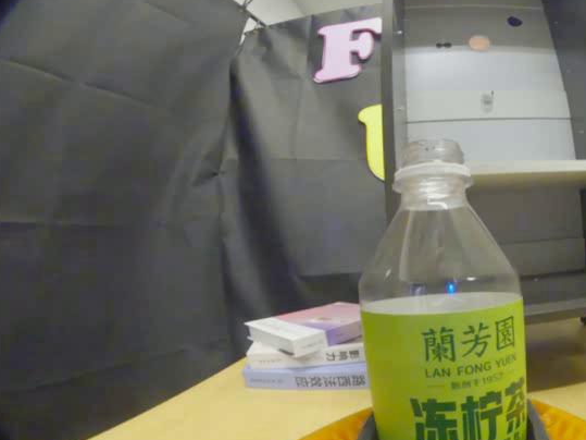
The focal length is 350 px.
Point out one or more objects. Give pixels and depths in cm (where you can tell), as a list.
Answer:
- bottle [445, 374]: 7.3 cm
- cabinet [510, 156]

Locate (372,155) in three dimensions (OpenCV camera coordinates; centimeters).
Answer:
(12.3, -11.8, 53.8)

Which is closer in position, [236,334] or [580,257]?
[580,257]

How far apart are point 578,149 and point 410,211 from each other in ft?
1.02

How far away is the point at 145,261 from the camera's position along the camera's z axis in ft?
1.61

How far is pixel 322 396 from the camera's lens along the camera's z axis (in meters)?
0.26

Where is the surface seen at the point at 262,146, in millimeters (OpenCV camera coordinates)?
(-60, -142, 603)

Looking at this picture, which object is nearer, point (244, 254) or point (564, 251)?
point (564, 251)

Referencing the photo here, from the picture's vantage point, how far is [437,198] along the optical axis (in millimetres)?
95

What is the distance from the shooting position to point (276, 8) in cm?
128.8

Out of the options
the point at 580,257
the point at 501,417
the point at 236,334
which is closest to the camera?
the point at 501,417

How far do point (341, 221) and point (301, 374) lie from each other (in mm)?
295

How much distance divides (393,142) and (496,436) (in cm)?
19.4

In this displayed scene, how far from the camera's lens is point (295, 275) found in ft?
1.76

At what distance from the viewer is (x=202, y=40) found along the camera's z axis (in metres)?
0.62

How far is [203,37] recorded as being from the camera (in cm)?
61.8

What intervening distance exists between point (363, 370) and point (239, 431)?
5.05 inches

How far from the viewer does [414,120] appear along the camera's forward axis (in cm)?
34.8
